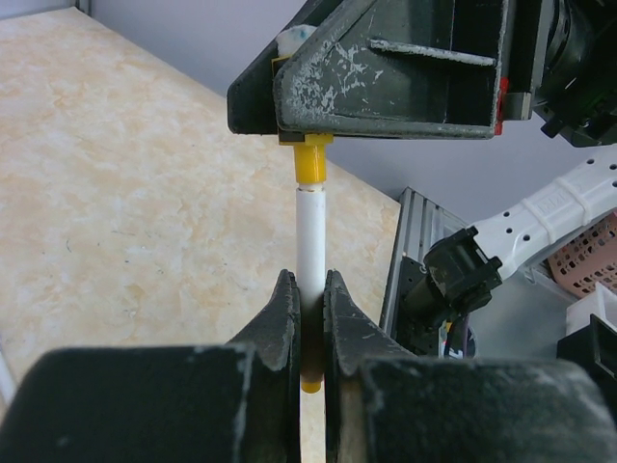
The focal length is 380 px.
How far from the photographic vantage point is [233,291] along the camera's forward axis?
440 millimetres

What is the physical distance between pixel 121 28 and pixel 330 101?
81.9cm

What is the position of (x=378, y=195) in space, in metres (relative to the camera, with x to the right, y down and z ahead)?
(0.123, -0.070, 0.716)

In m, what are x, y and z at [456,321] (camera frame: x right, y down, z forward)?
(0.204, 0.128, 0.535)

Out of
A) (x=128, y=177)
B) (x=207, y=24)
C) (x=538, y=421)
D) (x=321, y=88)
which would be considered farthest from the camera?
(x=207, y=24)

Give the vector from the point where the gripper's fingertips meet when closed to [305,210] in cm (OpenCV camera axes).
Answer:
(-0.3, -2.5, -3.8)

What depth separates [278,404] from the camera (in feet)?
0.16

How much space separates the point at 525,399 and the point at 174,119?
2.104 feet

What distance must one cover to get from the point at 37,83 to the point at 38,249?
28.4cm

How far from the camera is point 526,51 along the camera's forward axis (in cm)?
12.6

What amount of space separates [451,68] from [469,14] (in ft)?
0.06

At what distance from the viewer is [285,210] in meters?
0.57

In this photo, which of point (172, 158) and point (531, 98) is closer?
point (531, 98)

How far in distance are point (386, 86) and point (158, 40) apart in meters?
0.77

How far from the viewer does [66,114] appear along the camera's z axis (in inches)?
19.70

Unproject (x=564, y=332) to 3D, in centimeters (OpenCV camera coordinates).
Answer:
(46.1, 18.4, 68.5)

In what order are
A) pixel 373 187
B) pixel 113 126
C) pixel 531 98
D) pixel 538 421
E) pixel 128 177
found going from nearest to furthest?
1. pixel 538 421
2. pixel 531 98
3. pixel 128 177
4. pixel 113 126
5. pixel 373 187

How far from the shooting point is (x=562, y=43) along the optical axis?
0.559 feet

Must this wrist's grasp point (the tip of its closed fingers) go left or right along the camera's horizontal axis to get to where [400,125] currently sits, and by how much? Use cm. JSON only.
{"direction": "right", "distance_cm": 2.4}

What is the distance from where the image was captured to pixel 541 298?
0.73 metres

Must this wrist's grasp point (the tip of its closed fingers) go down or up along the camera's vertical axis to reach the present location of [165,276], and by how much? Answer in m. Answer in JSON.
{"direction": "down", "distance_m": 0.029}

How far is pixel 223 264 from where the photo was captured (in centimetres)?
45.8

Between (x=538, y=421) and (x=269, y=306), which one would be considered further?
(x=269, y=306)

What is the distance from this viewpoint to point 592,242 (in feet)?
2.41

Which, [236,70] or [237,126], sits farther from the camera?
[236,70]

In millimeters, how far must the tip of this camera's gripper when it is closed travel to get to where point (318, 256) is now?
36

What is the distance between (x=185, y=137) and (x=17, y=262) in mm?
296
